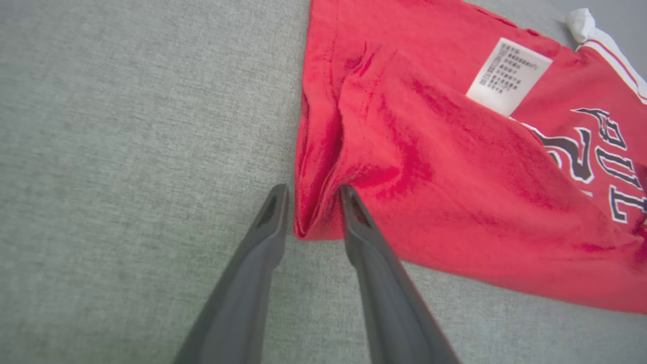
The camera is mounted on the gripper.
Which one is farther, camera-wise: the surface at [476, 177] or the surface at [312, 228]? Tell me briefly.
It would be the surface at [476, 177].
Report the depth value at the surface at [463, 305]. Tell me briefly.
The depth is 13.1 centimetres.
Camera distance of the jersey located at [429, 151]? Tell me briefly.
Approximately 13.3 centimetres.
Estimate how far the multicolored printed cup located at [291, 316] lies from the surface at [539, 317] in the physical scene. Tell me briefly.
I can't find the multicolored printed cup in this picture.
